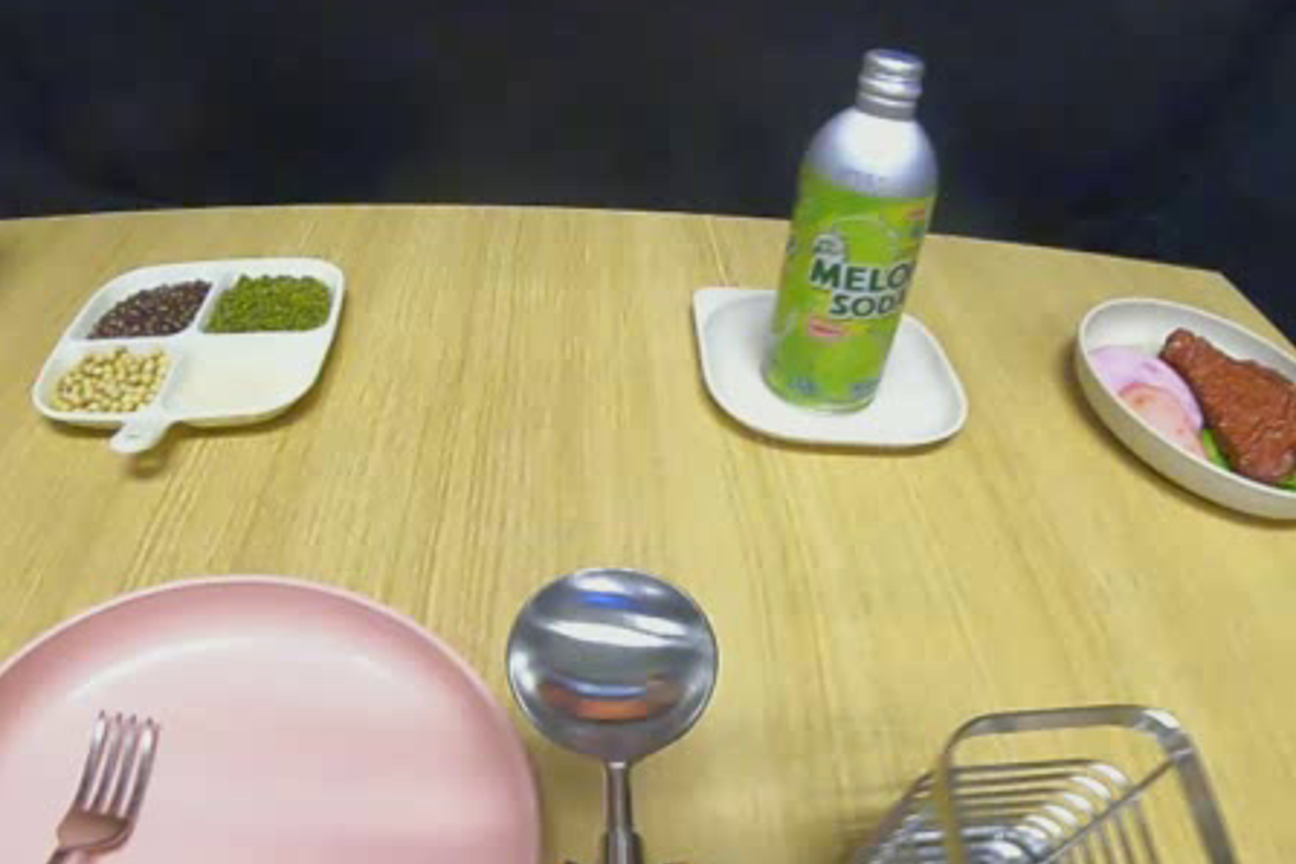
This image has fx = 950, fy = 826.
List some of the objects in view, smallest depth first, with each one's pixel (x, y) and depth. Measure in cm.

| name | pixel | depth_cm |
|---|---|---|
| green soda bottle | [868, 178] | 36.0 |
| white divided dish | [213, 381] | 42.5 |
| white divided dish | [920, 401] | 46.4 |

